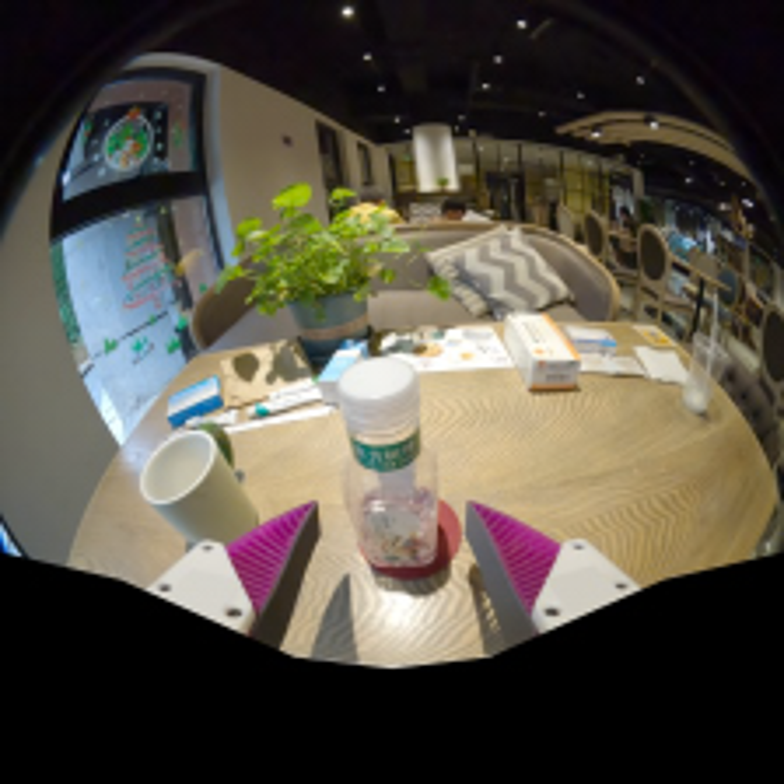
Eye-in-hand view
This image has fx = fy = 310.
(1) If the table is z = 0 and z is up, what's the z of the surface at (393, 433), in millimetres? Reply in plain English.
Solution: Its height is 146 millimeters.
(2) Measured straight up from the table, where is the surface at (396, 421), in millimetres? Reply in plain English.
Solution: Its height is 152 millimeters.
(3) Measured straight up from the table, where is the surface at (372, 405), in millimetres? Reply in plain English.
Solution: Its height is 162 millimeters.
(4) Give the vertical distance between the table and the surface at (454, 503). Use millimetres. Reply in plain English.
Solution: It's 0 millimeters up.
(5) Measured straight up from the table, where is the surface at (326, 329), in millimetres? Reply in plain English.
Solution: Its height is 62 millimeters.
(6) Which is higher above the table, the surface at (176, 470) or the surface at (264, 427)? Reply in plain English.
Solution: The surface at (176, 470) is higher.
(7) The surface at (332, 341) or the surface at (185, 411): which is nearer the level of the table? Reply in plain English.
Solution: It's the surface at (185, 411).
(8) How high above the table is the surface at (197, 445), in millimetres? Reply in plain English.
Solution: Its height is 87 millimeters.
